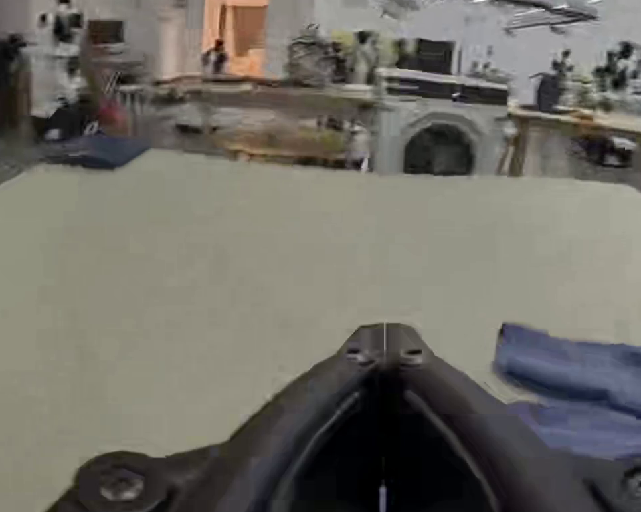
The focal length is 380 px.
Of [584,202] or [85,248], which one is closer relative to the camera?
[85,248]

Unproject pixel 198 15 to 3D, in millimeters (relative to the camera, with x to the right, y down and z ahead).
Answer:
(-2289, -3990, 5506)

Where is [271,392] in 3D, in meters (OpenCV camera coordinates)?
(-0.058, 0.159, 0.429)

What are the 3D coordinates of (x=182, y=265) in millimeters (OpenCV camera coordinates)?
(-231, 24, 628)

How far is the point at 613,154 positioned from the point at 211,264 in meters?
4.714

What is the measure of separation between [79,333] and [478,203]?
930 millimetres

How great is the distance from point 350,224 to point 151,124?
4.087m

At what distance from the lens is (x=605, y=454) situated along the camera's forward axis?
1.048ft

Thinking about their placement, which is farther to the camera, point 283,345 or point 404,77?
point 404,77

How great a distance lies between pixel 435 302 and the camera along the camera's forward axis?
1.928 feet

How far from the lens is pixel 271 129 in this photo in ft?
6.998

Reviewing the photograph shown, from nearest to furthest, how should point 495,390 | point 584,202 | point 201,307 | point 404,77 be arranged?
point 495,390, point 201,307, point 584,202, point 404,77

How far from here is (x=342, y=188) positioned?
3.326 ft

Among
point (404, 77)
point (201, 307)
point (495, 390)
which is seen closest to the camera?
point (495, 390)

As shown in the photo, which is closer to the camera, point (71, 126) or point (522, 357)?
point (522, 357)

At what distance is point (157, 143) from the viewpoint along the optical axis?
11.277ft

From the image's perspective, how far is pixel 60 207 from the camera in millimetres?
740

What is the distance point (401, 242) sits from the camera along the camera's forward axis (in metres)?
0.759

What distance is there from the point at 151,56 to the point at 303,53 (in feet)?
16.119

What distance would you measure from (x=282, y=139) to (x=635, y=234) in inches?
68.08

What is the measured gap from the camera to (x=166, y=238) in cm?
69.3

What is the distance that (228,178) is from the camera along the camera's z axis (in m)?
1.018

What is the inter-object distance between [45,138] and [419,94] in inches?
141.16
